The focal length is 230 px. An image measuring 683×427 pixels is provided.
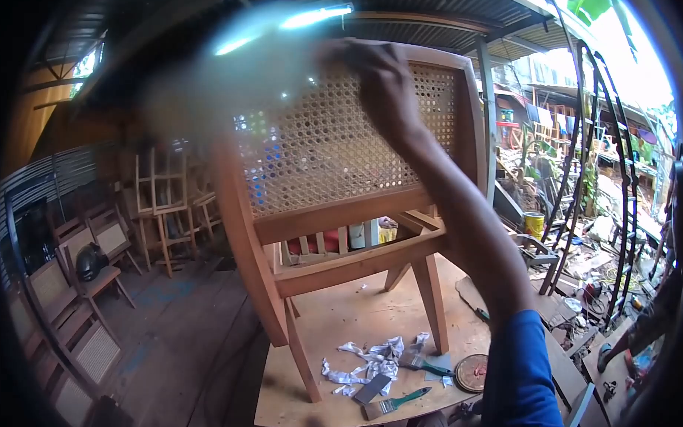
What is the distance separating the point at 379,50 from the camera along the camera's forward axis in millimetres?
227

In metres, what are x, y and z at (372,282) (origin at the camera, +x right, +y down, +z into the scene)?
(0.157, 0.345, 1.095)

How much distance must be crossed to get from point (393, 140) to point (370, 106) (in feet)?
0.17

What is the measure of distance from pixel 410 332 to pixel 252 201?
0.73 meters

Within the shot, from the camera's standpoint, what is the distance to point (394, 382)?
1.806 ft

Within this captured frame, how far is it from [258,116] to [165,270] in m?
2.62

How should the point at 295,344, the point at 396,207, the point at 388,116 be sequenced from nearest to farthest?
the point at 388,116, the point at 396,207, the point at 295,344

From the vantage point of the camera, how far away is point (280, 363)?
2.153 feet

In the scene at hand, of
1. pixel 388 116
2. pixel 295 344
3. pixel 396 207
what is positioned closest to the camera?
pixel 388 116

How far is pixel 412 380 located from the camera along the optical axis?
54.3 cm

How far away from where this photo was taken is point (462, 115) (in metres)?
0.38

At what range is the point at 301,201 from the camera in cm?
37.2

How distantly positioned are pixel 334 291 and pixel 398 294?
31.1cm

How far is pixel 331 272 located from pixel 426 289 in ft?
1.26

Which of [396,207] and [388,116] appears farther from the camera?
[396,207]

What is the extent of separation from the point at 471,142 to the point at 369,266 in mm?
332

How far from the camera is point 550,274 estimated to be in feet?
3.82

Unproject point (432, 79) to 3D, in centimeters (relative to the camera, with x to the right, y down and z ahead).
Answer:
(17.1, -25.4, 34.8)

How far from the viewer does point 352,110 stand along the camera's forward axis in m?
0.33

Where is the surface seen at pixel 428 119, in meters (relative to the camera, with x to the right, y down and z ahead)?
(0.165, -0.179, 0.382)

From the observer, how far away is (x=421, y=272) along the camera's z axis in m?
0.68

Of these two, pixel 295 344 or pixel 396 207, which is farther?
pixel 295 344
